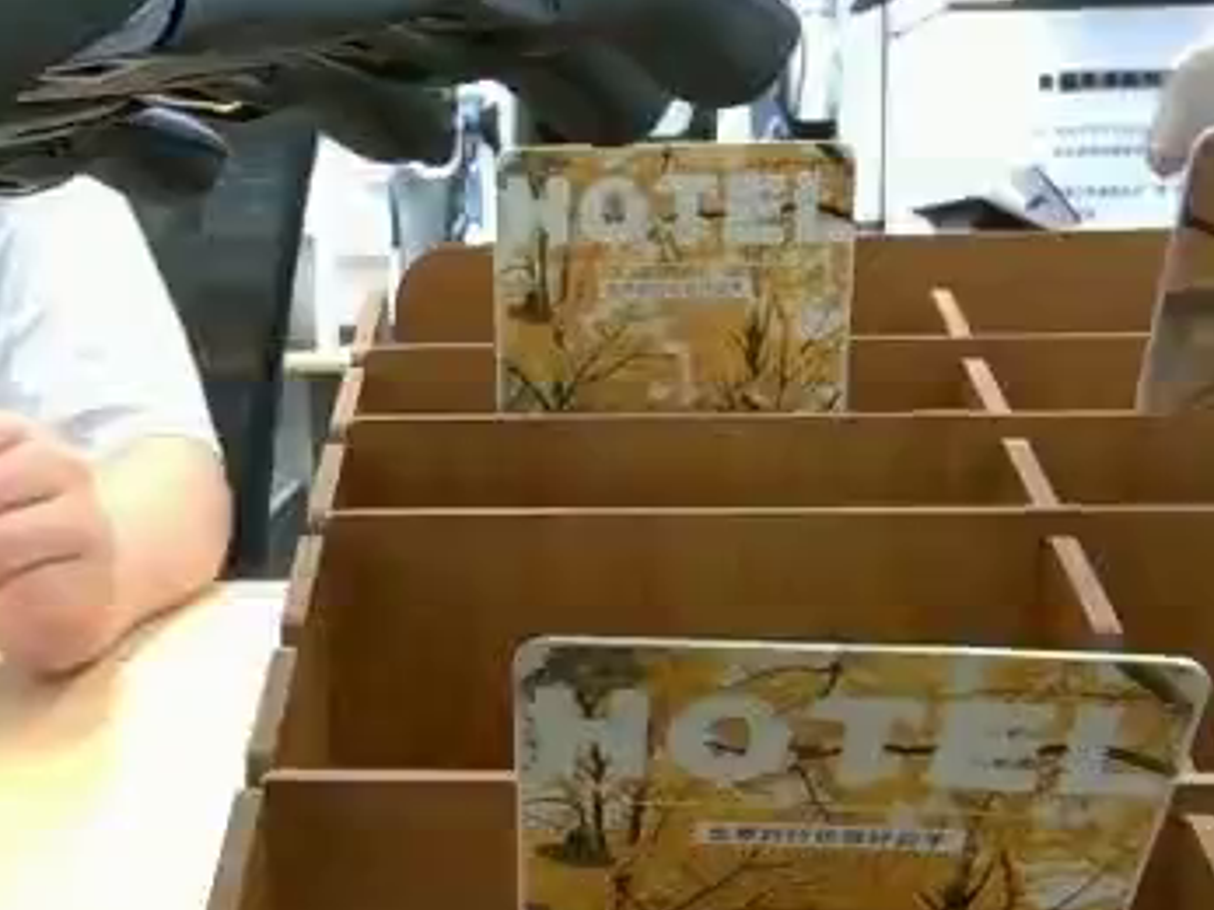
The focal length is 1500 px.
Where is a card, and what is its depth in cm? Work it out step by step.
Pixel: (851, 820)
Opposite edges: (520, 808), (1160, 828)
Apparent size = sqrt((1160 - 520)**2 + (828 - 808)**2) = 640 px
Actual size ~ 4.5 cm
Depth = focal length * actual size / apparent size = 1500 * 4.5 / 640 = 10.5 cm
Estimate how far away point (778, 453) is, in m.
0.182
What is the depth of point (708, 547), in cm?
16.7
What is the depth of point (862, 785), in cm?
10.5
